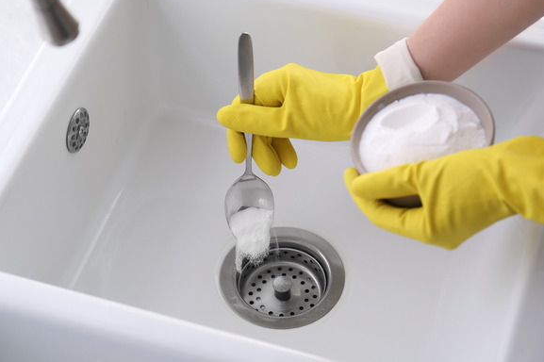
Which is at a greater distance from the camera, the metal spoon or the yellow rubber glove at (x=460, y=191)? Tell me briefly.

The metal spoon, by depth.

Depth reading at the spoon handle at (x=246, y=85)? Tell me briefly.

100.0 cm.

From where this photo was taken, how far away is point (x=1, y=144)? Answer in a sentence.

The camera is 98.9 cm from point (x=1, y=144).

